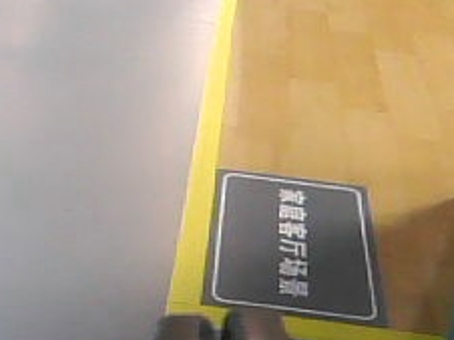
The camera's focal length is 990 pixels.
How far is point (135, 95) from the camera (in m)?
2.269
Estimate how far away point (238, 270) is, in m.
1.705
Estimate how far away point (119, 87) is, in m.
2.306
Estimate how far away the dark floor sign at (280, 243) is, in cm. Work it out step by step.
Physical span ≈ 29.2 cm
Endpoints: (212, 235), (373, 256)
Apparent span = √((373 - 212)² + (256 - 235)²) = 162 px
Distance from the camera = focal length × physical span / apparent span = 990 × 29.2 / 162 = 178.4 cm
